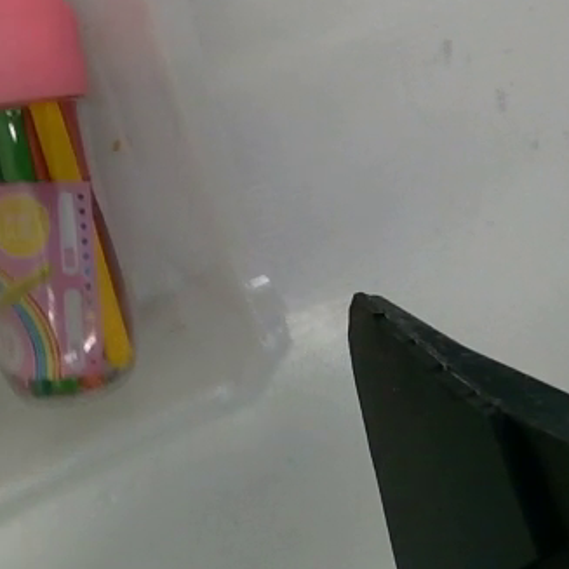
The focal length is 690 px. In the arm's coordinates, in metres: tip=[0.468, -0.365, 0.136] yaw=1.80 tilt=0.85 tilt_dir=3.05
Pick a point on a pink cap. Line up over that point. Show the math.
Pink cap: pixel (11, 47)
Spot straight below the gripper: (99, 264)
Offset right in the picture ≈ -0.025 m
Offset up in the picture ≈ 0.063 m
Picture right, in the arm's axes = (cos(yaw), sin(yaw)) = (cos(1.80), sin(1.80)) = (-0.227, 0.974)
Picture up, in the arm's axes = (-sin(yaw), cos(yaw)) = (-0.974, -0.227)
Move = offset right · picture right + offset up · picture up = -0.025 · (-0.227, 0.974) + 0.063 · (-0.974, -0.227) = (-0.056, -0.039) m
Goal = tip + move = (0.468, -0.365) + (-0.056, -0.039) = (0.412, -0.404) m
Length of the move = √((-0.056)² + (-0.039)²) = 0.068 m
Lined up to begin with (within 0.02 m)? 0.068 ≥ 0.02, so no
